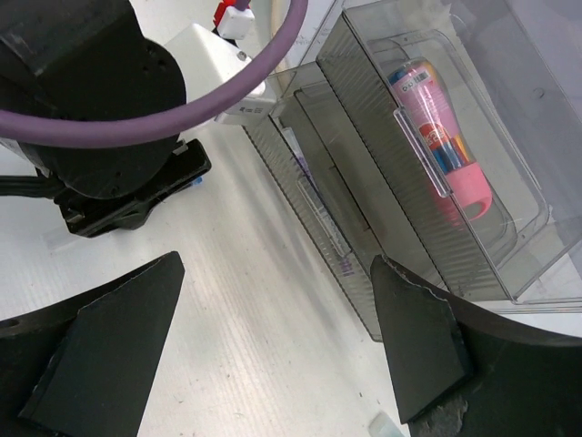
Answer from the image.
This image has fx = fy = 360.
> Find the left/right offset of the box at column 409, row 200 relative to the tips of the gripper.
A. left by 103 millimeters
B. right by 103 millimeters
B.
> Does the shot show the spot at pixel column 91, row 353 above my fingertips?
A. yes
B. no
B.
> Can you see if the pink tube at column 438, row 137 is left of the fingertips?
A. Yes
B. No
B.
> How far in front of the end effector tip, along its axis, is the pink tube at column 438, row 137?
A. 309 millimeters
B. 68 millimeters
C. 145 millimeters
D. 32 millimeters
C.
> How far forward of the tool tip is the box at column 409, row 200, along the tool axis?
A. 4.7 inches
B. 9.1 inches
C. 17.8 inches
A.
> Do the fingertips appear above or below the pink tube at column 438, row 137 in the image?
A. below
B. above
A.
